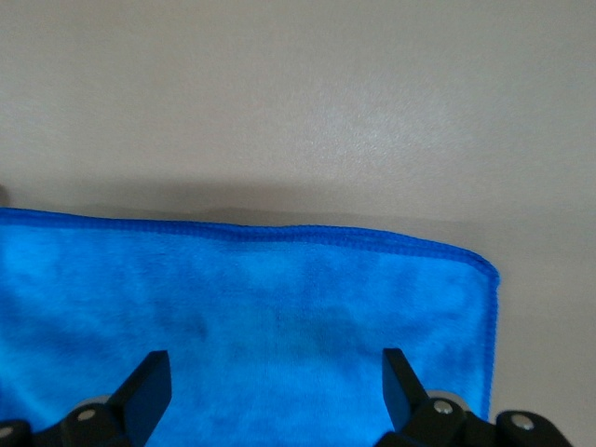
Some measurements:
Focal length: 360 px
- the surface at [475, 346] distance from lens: 0.203 m.
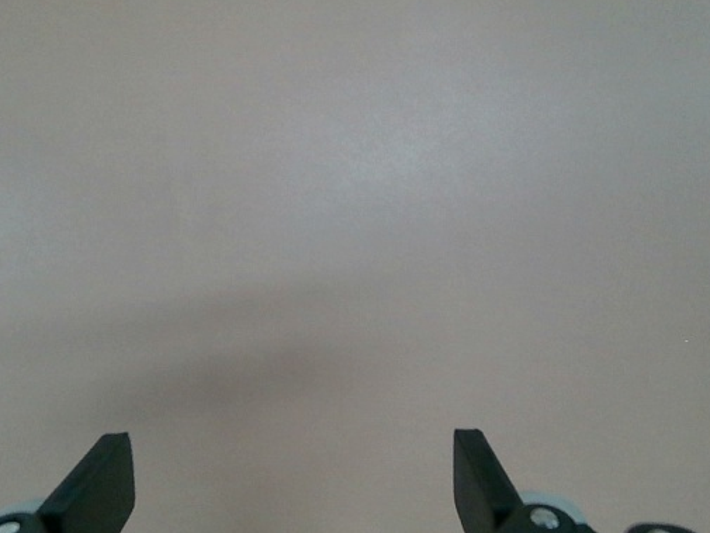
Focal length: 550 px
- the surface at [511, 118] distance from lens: 0.633 m.
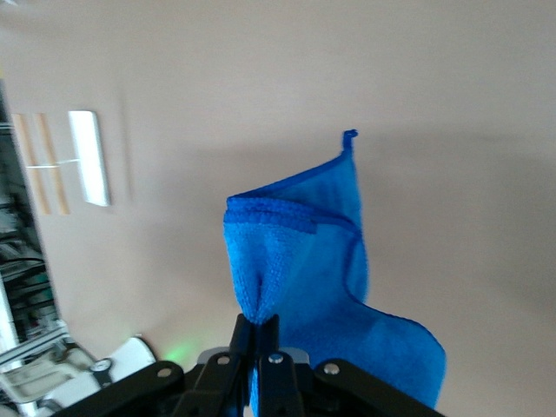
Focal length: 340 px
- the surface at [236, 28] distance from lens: 0.503 m.
